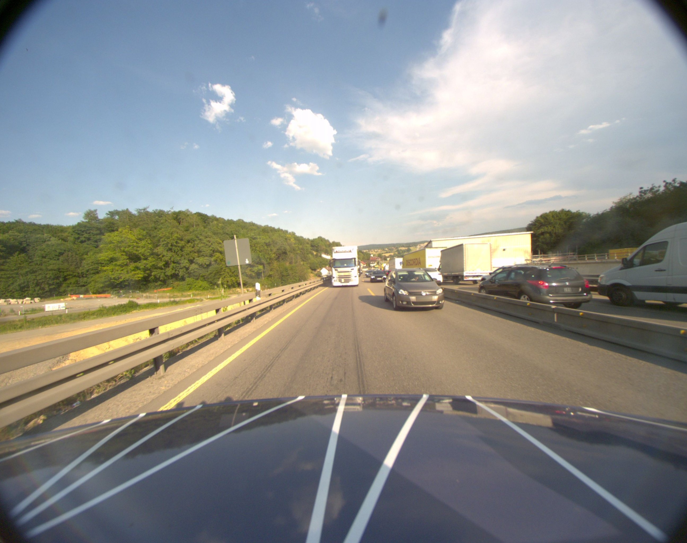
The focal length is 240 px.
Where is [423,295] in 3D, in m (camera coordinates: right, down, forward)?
(2.96, 0.81, 9.11)

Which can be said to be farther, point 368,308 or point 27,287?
point 27,287

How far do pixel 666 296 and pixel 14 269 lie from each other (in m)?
135

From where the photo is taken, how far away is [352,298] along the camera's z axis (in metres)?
14.4

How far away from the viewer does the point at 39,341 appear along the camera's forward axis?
113ft

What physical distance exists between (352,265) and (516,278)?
15729 mm

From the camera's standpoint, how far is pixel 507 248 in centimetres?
6141

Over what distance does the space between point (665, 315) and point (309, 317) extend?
1112 cm

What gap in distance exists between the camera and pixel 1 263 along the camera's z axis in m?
79.6

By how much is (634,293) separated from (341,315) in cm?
960

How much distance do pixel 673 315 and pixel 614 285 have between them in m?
1.49

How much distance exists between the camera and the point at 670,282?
6932mm

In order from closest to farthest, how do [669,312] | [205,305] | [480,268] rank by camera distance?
1. [669,312]
2. [480,268]
3. [205,305]

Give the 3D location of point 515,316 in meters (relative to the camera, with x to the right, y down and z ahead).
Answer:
(5.03, 1.26, 7.10)

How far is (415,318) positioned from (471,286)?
46.2 ft

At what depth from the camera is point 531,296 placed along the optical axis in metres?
8.03

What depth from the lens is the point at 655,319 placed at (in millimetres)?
6902

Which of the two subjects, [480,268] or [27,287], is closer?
[480,268]

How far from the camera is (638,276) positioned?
7.69 m

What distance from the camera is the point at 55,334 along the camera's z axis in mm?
39020

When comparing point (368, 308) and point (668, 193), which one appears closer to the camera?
point (368, 308)

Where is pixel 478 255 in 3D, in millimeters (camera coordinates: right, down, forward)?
(10575, -1471, 19065)

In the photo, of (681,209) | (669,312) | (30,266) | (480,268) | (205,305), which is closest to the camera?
(669,312)
